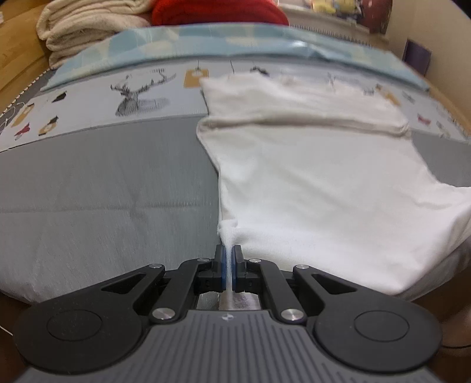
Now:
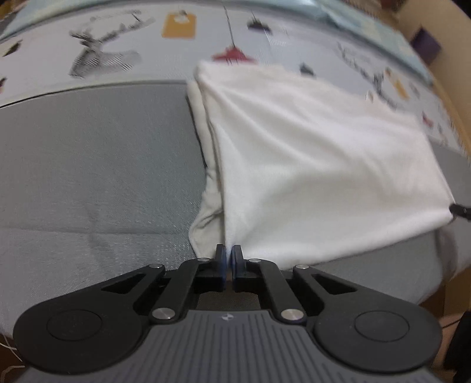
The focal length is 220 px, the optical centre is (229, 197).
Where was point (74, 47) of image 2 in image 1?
[116, 97]
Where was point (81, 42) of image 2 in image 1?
[121, 93]
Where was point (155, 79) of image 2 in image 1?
[182, 114]
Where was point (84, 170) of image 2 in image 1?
[130, 170]
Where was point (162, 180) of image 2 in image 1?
[189, 172]
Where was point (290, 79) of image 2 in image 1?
[281, 102]
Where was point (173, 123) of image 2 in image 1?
[196, 139]
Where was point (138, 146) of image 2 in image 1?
[171, 154]
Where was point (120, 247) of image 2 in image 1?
[154, 215]
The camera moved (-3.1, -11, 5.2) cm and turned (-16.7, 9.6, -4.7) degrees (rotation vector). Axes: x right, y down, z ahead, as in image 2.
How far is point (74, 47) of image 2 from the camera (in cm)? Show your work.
In image 1: (116, 97)
Lens distortion: too large to triangulate
Depth by eye ≈ 26.5 cm
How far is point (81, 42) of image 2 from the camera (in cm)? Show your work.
In image 1: (121, 93)
Lens distortion: too large to triangulate
Depth by eye ≈ 27.2 cm
